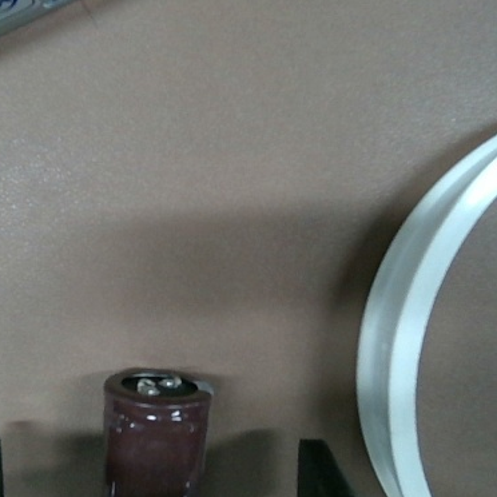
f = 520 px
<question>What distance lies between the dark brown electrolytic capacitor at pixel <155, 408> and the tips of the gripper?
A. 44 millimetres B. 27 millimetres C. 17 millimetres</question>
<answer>A</answer>
